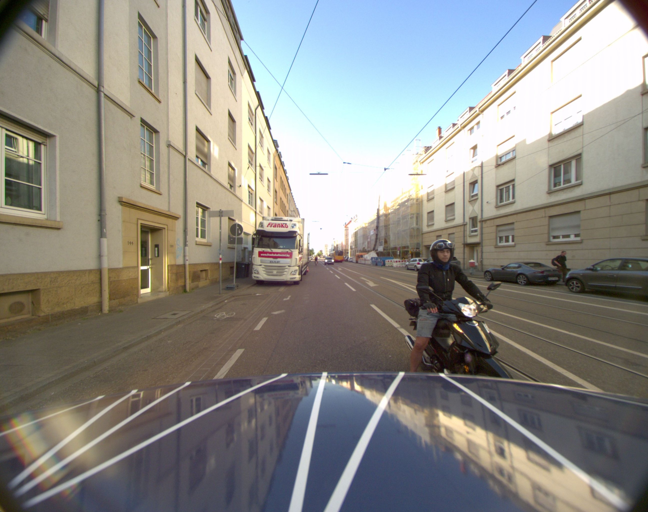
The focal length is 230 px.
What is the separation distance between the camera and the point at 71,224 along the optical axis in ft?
16.1

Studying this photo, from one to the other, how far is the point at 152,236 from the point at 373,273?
58.2ft

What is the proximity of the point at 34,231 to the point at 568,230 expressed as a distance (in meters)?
21.8

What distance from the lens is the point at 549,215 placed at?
563 inches

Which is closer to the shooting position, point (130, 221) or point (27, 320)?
point (27, 320)

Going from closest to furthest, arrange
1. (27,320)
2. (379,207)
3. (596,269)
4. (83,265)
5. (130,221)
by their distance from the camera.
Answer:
(27,320), (83,265), (130,221), (596,269), (379,207)

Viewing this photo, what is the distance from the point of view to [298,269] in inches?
484

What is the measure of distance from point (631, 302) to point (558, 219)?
25.1 feet

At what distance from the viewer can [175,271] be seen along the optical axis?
336 inches

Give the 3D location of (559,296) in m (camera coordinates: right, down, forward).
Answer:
(9.88, 1.59, 9.60)

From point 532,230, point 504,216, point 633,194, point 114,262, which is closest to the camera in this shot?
point 114,262

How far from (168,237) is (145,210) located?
56.8 inches

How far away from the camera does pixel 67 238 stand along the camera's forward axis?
486cm

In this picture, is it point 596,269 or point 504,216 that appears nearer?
point 596,269

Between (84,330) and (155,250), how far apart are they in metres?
3.56

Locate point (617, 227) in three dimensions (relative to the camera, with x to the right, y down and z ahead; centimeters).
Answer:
(1425, -151, 1109)

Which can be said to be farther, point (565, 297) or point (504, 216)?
point (504, 216)

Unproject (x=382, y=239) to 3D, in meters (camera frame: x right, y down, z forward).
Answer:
(10.89, -3.64, 43.64)

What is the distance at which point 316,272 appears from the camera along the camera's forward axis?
78.1 feet

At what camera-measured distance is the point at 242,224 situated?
1644 cm

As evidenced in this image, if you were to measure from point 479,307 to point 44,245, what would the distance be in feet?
24.3

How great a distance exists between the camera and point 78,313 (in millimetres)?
5035

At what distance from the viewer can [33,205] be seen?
4456mm
